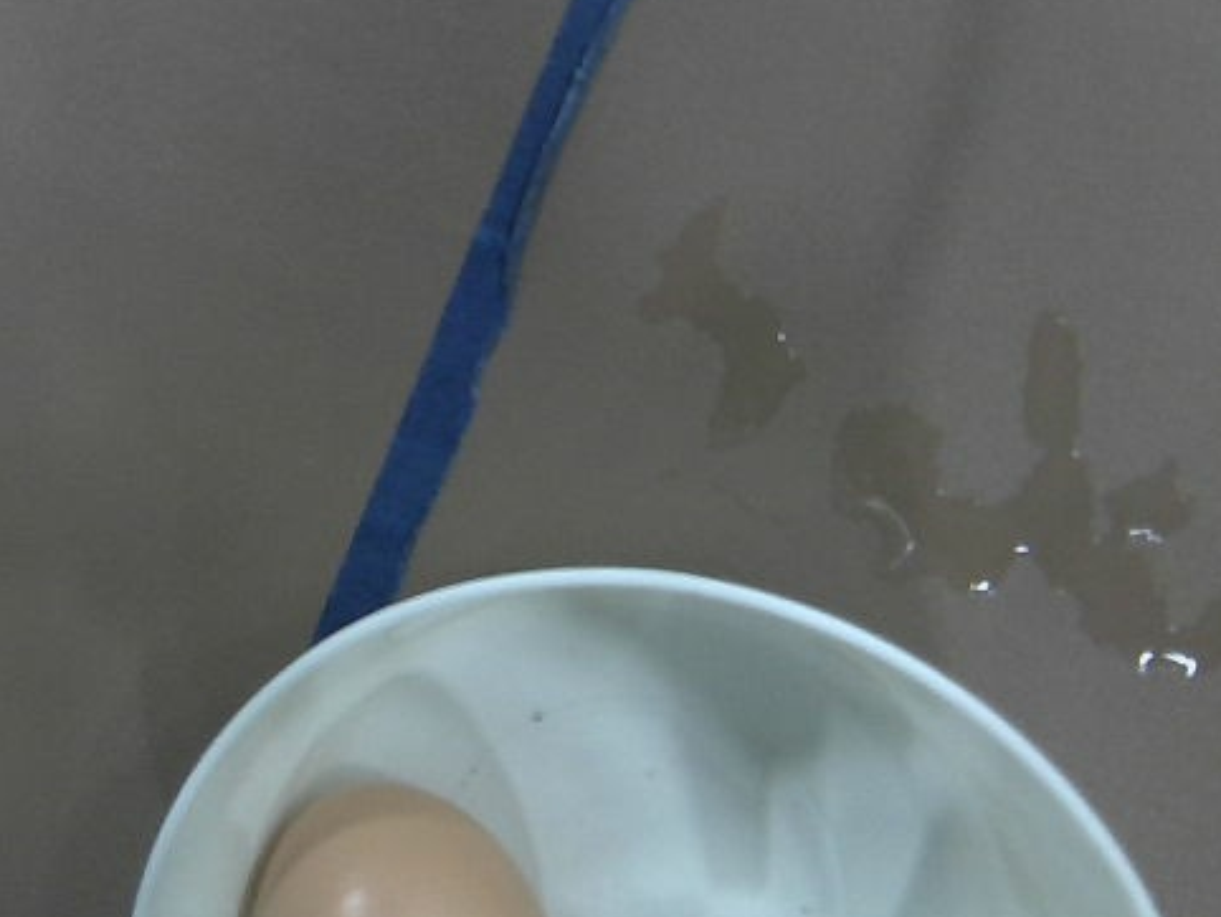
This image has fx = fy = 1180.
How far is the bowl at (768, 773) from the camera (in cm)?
15.8
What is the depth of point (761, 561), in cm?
17.1
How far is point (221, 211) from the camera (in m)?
0.184
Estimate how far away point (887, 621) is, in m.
0.168
